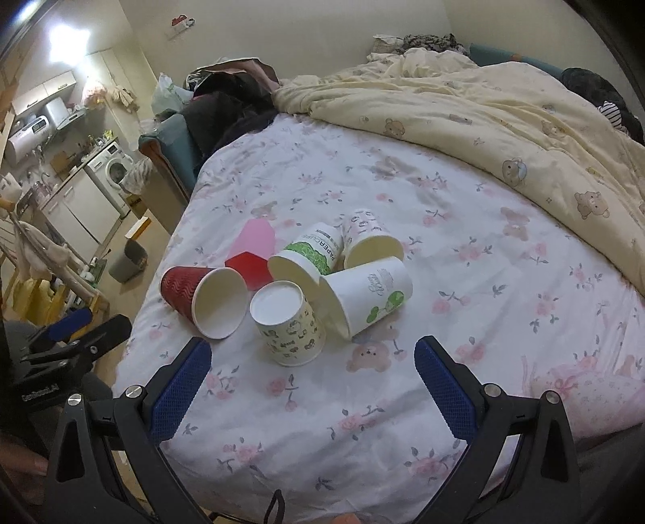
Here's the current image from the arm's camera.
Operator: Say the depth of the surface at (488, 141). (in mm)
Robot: Around 311 mm.
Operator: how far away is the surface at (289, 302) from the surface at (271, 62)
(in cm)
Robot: 167.5 cm
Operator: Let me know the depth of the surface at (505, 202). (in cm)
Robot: Somewhere near 29.4 cm.
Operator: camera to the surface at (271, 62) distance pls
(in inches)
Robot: I'd estimate 46.3 in.
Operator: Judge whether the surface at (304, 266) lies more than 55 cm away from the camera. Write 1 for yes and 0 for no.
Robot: 0
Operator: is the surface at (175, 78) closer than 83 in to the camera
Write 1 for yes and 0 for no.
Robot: 1
